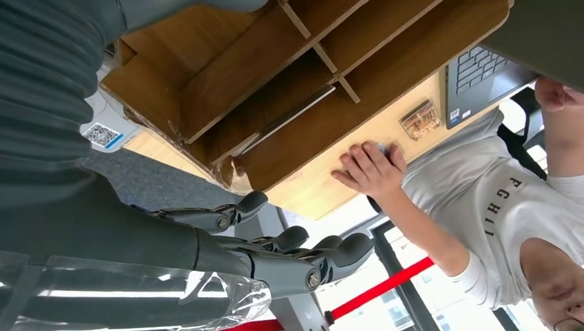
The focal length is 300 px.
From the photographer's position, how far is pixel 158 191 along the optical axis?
1.577 meters

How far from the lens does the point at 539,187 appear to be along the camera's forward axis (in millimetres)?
791

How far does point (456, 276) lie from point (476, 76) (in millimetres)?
520

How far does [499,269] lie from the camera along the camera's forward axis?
0.777m

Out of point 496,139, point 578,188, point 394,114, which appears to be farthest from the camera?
point 496,139

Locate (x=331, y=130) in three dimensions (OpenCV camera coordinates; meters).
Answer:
(0.028, -0.027, 0.205)

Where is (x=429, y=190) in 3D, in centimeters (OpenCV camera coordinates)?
(44.6, 6.9, 95.3)

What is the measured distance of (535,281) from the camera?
2.327 ft

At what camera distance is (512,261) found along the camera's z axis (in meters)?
0.772

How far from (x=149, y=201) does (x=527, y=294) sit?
162.8 cm

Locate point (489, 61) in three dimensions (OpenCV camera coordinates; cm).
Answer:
(28.4, -15.4, 41.9)

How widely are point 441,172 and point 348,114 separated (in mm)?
858

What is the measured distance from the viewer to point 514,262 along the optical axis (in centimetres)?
76.9

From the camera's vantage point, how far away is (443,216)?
3.009 ft

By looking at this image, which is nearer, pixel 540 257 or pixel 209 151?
pixel 209 151

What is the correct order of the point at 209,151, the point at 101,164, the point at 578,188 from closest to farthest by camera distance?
the point at 209,151 < the point at 578,188 < the point at 101,164

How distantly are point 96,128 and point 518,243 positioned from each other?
96.7 cm

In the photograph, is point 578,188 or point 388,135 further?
point 578,188

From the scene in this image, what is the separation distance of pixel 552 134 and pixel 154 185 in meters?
1.578

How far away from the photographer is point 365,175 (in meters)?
0.531

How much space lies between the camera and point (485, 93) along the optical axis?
491 millimetres

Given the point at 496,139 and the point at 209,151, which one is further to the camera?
the point at 496,139

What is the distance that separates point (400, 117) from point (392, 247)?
329.6cm
